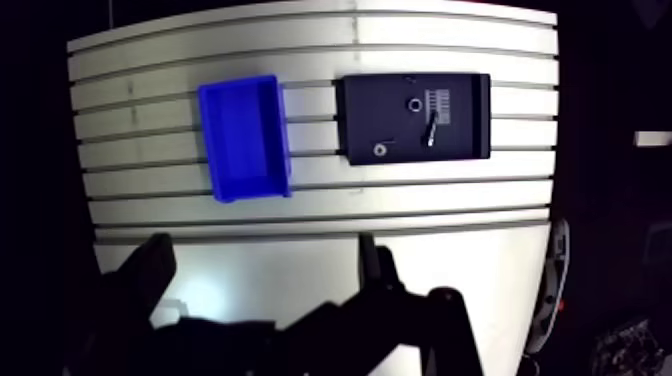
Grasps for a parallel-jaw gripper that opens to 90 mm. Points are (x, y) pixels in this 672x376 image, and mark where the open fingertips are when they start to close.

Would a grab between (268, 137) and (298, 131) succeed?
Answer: Yes

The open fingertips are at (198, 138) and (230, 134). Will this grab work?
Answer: Yes

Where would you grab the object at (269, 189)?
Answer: [[202, 145], [229, 142]]

